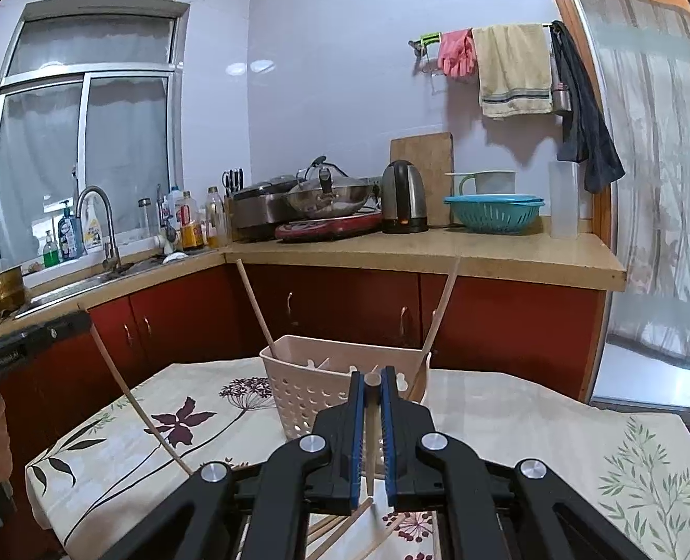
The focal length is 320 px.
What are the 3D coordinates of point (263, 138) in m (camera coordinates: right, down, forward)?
(-0.467, -0.801, 1.641)

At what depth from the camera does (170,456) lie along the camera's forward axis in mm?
361

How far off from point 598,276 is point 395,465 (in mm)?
527

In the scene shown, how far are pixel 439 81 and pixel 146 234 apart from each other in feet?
4.827

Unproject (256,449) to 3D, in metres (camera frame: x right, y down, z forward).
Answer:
(-0.127, 0.230, 0.383)

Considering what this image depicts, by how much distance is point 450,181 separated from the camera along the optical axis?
1037mm

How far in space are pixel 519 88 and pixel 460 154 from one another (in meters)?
0.344

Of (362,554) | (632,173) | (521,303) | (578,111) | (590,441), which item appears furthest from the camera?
(632,173)

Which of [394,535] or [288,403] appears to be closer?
[394,535]

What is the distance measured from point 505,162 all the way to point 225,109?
59.23 inches

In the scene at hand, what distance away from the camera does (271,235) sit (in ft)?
3.919

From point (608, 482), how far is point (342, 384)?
33.7cm

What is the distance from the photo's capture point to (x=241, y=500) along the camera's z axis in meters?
0.059

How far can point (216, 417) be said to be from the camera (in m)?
0.456

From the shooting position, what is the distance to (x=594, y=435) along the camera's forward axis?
29.0 centimetres

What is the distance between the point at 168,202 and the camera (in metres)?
1.333

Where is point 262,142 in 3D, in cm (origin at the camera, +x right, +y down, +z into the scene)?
(-47.3, -77.9, 165.0)

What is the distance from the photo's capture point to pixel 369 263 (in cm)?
69.2

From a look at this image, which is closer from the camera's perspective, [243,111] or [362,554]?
[362,554]

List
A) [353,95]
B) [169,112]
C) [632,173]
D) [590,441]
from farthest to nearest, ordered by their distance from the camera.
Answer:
[169,112] → [353,95] → [632,173] → [590,441]

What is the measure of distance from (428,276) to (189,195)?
3.877 ft

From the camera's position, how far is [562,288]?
46.2 cm

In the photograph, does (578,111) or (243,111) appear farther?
(243,111)
